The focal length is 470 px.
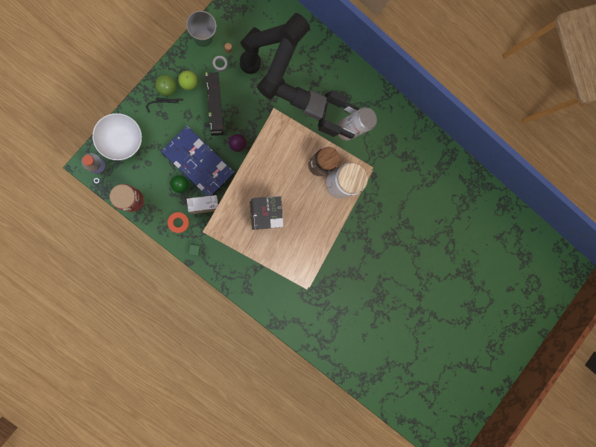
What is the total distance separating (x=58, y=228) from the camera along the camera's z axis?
2.281 metres

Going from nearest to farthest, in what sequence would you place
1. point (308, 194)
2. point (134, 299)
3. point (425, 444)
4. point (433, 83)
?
1. point (308, 194)
2. point (433, 83)
3. point (425, 444)
4. point (134, 299)

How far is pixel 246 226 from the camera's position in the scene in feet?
4.091

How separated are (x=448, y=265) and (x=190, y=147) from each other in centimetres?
97.9

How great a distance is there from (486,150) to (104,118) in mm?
1253

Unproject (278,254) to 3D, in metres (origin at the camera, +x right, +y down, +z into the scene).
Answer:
(-0.052, 0.082, 1.258)

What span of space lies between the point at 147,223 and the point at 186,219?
126 millimetres

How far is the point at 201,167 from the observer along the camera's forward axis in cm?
152.6

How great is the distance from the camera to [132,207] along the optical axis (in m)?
1.408

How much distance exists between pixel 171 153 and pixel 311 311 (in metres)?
0.694

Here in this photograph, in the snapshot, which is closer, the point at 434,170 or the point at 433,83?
the point at 433,83

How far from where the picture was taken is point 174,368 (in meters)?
2.348

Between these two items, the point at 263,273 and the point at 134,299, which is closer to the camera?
the point at 263,273

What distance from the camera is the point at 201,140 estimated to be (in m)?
1.528

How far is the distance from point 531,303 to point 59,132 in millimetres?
2213

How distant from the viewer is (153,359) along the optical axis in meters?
2.334

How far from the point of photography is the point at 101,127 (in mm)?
1490

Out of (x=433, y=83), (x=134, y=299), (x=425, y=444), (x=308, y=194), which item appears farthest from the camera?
(x=134, y=299)

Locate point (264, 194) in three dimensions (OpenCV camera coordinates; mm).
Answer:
(-88, -78, 1256)

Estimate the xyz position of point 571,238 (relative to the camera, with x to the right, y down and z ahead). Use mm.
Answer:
(994, 53, 1722)

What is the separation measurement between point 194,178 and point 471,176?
0.977m

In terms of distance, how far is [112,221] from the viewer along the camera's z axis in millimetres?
2319
